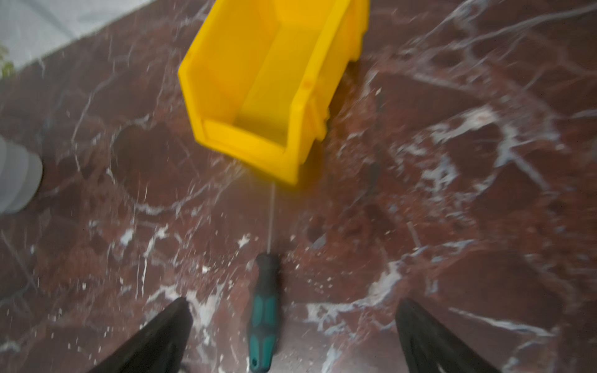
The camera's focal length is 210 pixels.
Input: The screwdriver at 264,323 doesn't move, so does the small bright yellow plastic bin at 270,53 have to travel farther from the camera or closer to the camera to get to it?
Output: closer
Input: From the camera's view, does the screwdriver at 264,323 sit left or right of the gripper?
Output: left
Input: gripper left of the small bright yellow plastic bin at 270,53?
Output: no
